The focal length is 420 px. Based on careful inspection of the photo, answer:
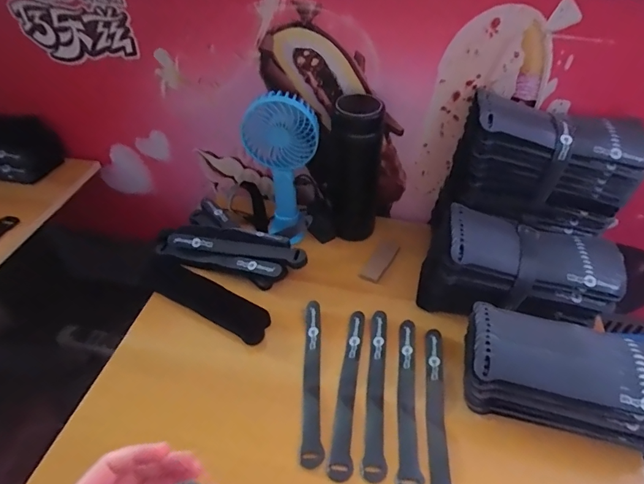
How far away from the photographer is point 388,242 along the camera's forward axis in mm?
663

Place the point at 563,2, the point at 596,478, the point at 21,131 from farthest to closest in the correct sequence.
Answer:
the point at 21,131 → the point at 563,2 → the point at 596,478

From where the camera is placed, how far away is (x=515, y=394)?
0.419 meters

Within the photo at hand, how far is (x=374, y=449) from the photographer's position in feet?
1.422

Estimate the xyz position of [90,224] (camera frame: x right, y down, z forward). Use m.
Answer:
(-0.523, -0.039, 0.966)

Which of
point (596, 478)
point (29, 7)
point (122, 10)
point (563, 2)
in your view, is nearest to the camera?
point (596, 478)

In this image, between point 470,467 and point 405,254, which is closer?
point 470,467

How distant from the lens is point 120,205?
3.125ft

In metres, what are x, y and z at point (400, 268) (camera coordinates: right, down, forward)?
(0.115, 0.040, 0.613)

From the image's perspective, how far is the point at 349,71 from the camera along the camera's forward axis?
57.7 centimetres

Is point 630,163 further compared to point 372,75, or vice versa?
point 372,75

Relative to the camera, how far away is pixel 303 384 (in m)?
0.483

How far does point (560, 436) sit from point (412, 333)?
188mm

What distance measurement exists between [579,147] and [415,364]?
320 millimetres

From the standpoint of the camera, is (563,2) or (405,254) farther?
(405,254)

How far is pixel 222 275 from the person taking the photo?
0.603 metres

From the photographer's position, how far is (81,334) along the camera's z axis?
3.736ft

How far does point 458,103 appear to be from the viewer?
0.573m

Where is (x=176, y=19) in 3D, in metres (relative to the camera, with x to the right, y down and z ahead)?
(-0.203, -0.310, 0.592)

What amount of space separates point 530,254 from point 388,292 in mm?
186

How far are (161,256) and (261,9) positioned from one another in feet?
1.227

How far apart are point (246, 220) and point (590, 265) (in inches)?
19.23

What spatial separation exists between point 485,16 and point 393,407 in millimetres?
474
